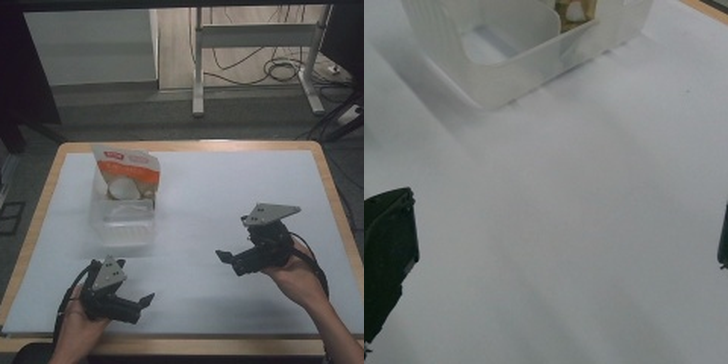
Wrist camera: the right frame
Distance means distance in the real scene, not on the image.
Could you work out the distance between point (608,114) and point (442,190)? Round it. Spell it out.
sixteen centimetres
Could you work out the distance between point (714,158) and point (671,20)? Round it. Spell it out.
twenty centimetres
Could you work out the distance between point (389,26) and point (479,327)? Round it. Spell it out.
thirty-four centimetres
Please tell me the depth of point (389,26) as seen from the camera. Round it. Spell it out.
thirty-six centimetres
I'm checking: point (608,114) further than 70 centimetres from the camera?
nope
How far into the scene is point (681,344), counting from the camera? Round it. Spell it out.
nineteen centimetres
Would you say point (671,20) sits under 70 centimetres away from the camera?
yep
